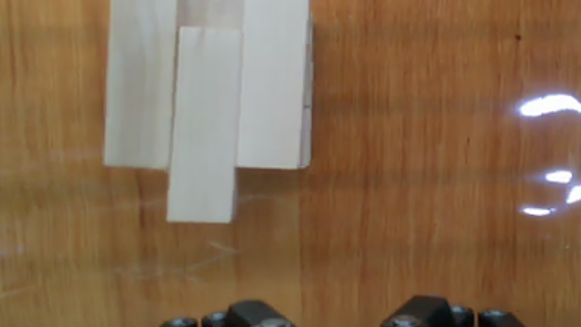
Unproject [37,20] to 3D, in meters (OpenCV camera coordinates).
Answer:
(-0.131, -0.075, 0.367)

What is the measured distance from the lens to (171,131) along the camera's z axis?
10.55 inches

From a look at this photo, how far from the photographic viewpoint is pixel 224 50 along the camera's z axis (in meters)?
0.265

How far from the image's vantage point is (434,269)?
0.371 metres

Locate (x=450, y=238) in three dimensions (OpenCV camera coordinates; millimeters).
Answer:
(87, 40, 369)

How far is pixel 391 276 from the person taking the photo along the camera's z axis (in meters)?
0.372

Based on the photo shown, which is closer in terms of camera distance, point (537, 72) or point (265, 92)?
point (265, 92)

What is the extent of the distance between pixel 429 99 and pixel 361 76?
0.039 m

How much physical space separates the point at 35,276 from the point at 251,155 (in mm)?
172

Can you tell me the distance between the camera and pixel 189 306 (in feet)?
1.235

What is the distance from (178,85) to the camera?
0.874 feet

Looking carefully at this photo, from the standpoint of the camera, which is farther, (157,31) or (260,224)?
(260,224)

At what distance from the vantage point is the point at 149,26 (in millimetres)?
265

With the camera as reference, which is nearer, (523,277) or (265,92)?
(265,92)

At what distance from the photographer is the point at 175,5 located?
26.3 cm

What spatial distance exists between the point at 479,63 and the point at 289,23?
0.141 metres

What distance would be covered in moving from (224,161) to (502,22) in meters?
0.181

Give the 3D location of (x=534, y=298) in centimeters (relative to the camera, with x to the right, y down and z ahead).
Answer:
(13.3, 7.4, 37.2)

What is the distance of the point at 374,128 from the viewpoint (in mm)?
366

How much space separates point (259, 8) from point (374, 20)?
115mm

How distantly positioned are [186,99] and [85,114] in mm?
122
